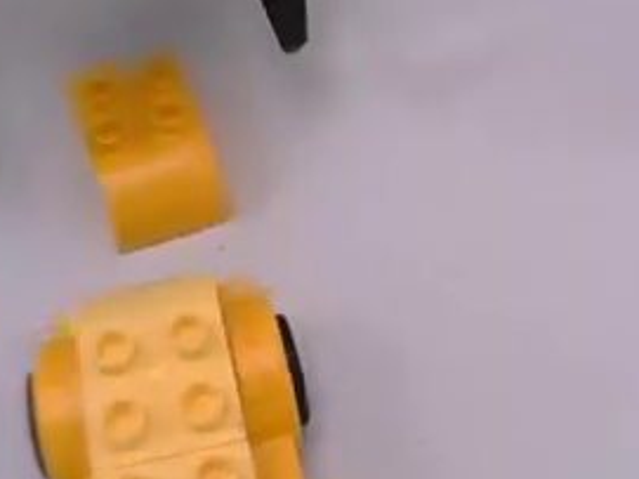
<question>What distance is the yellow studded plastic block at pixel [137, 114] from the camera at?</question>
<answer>10.2 in from the camera.</answer>
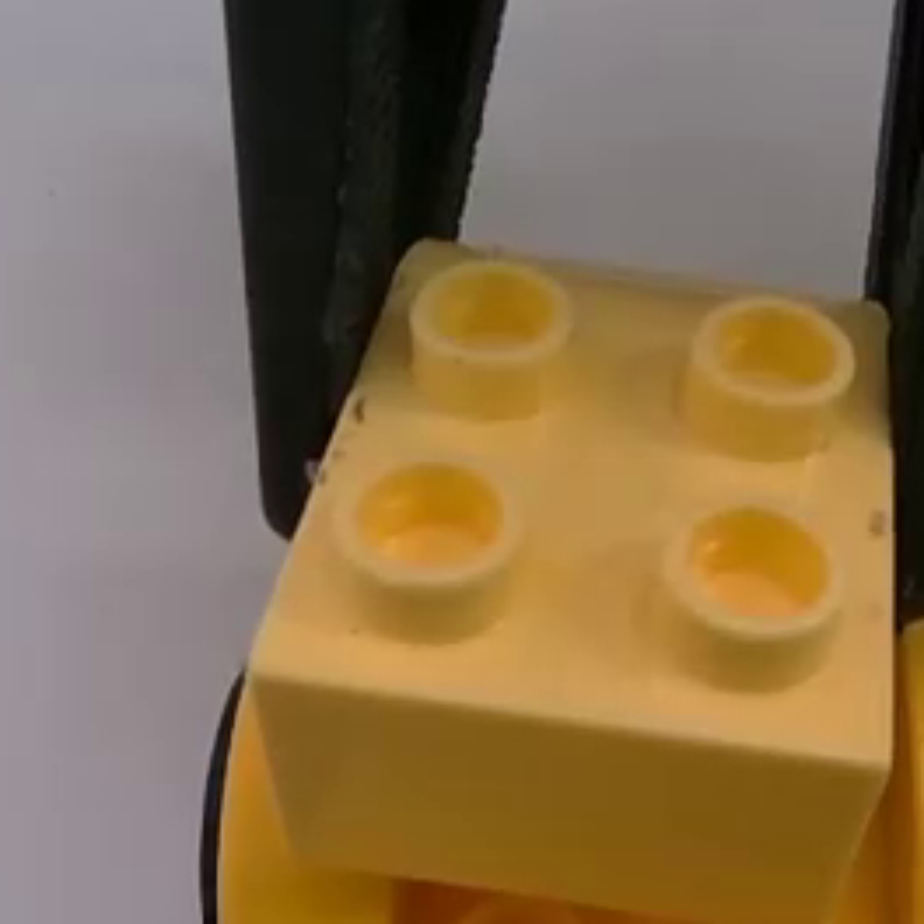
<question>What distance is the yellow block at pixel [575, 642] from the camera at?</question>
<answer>2.7 in from the camera.</answer>
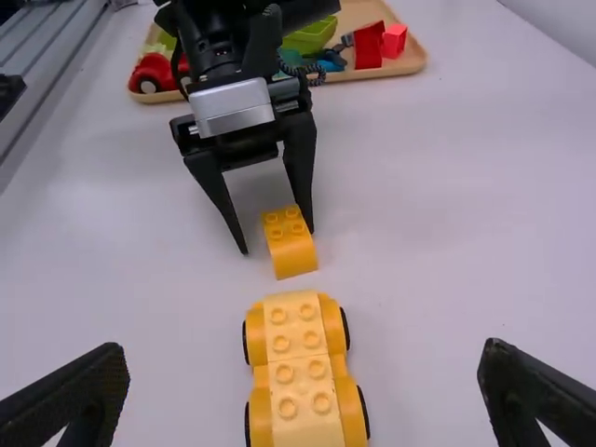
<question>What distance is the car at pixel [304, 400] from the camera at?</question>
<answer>6.8 in from the camera.</answer>
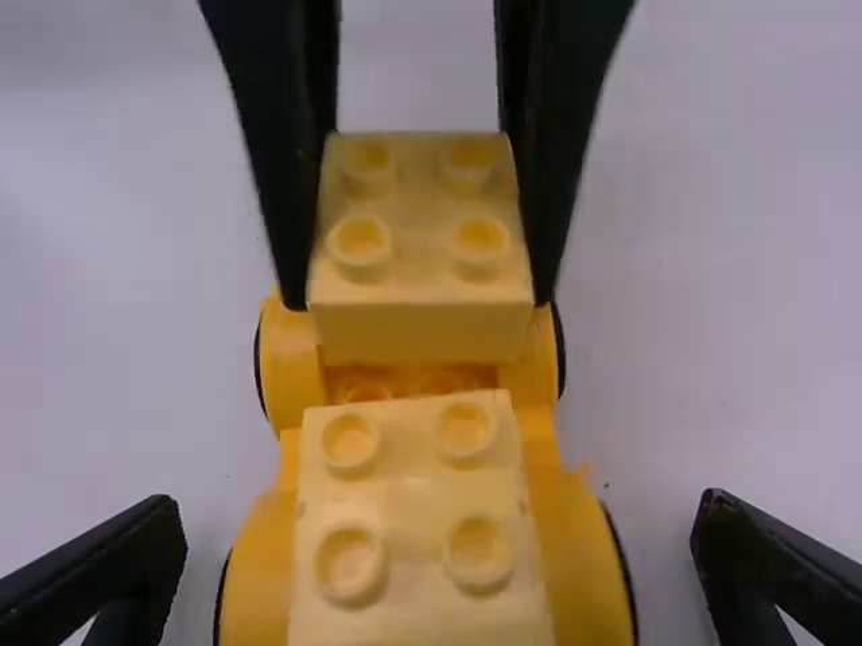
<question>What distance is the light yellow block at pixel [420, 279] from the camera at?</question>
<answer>3.1 in from the camera.</answer>
